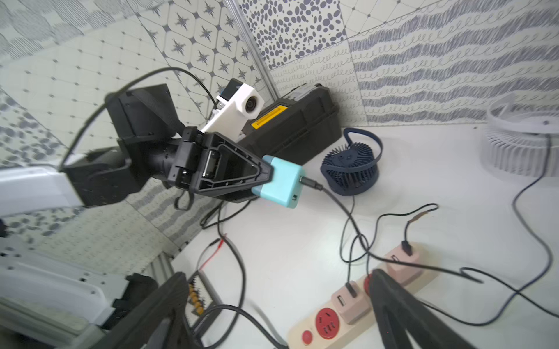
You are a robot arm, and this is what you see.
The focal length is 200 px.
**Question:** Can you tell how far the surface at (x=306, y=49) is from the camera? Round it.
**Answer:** Approximately 66cm.

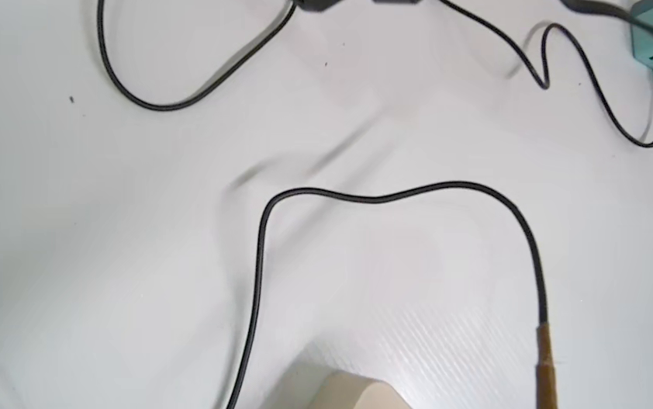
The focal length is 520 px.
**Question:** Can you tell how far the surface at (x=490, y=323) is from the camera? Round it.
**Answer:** Approximately 27cm.

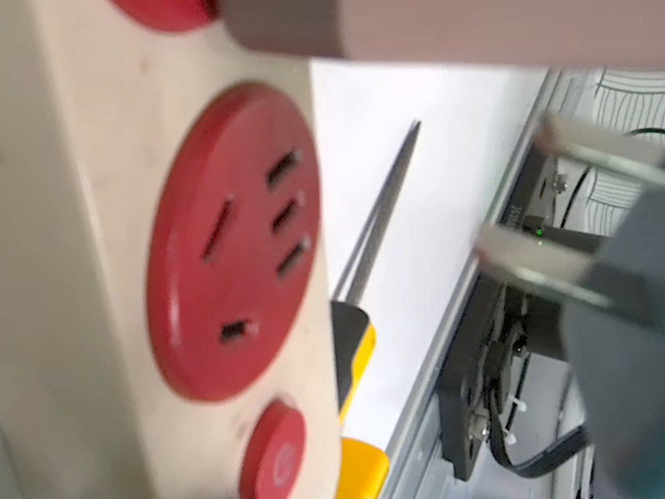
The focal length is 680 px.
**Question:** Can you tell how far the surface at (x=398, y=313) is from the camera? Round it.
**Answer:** Approximately 25cm.

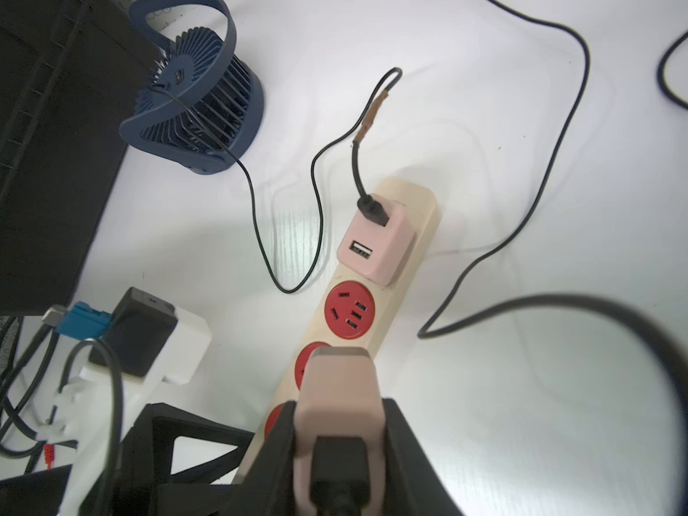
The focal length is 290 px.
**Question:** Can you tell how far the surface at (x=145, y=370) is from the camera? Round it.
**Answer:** Approximately 14cm.

